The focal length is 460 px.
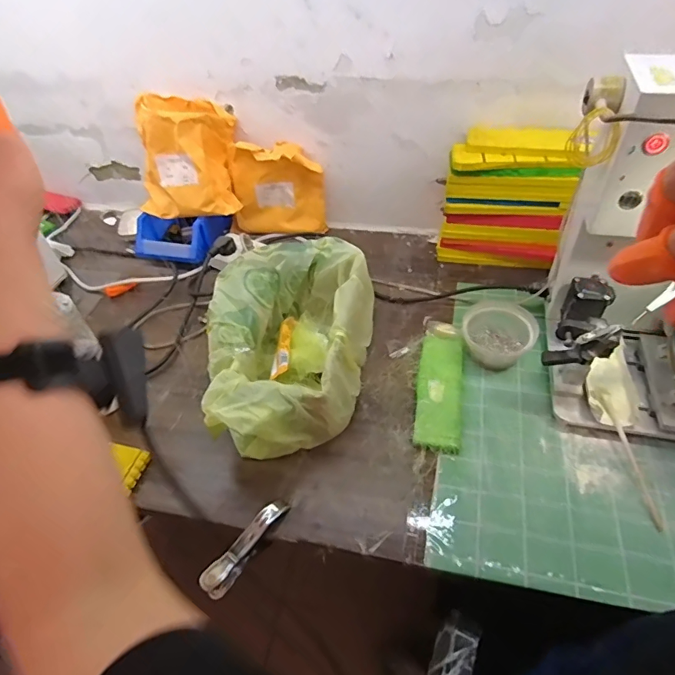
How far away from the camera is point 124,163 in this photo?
3.008 ft

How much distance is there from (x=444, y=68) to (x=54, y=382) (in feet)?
2.138

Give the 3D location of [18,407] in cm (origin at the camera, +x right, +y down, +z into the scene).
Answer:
(-18.1, 3.9, 26.1)

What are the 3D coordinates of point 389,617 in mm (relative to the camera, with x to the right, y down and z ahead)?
(107, 576, 946)

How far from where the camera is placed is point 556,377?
0.586 m

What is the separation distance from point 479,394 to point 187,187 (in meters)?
0.580

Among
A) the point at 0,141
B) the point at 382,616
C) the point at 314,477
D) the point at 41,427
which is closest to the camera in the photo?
the point at 41,427

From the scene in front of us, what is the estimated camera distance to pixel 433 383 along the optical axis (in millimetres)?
615

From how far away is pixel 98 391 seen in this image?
1.001 ft

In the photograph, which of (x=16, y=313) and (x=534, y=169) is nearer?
(x=16, y=313)

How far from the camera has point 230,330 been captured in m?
0.571

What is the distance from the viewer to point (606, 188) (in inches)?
19.22

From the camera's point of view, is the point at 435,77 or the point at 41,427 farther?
the point at 435,77

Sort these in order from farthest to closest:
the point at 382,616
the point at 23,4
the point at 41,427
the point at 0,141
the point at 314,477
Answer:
the point at 382,616 → the point at 23,4 → the point at 314,477 → the point at 0,141 → the point at 41,427

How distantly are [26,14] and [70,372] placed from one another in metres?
0.775

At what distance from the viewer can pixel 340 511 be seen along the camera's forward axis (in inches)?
20.66

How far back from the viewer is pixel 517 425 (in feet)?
1.909

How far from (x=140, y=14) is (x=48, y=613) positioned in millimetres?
820

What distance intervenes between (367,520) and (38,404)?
365 millimetres

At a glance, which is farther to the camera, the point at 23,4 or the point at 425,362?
the point at 23,4

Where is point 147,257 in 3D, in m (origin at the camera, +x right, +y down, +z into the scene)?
(-0.343, -0.144, 0.830)

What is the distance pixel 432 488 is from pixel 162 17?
79.0cm

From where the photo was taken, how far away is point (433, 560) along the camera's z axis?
1.581ft
